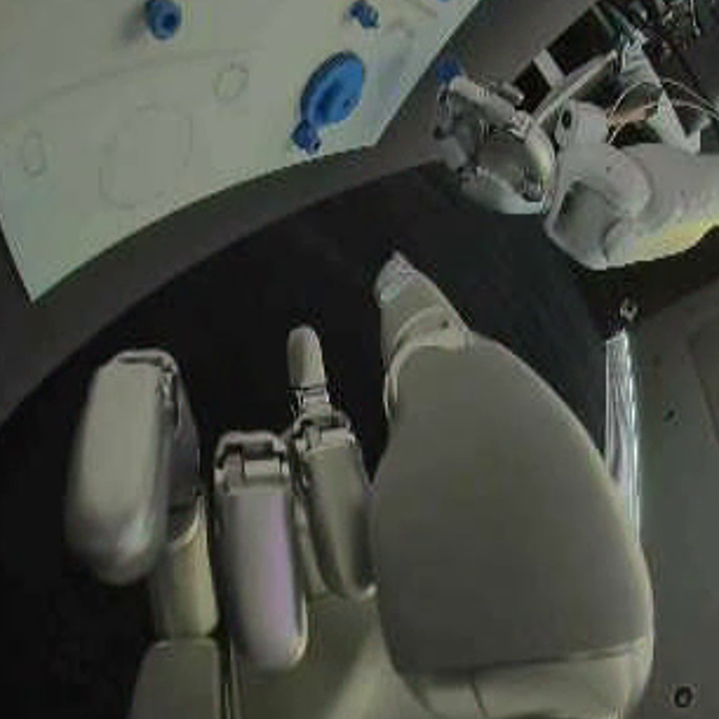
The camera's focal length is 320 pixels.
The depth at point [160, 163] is 0.169 m.
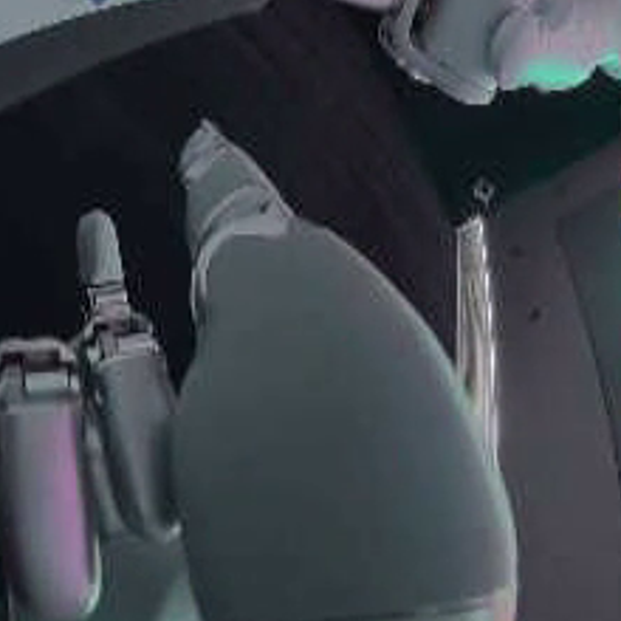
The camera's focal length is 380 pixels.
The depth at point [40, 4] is 0.180 m.
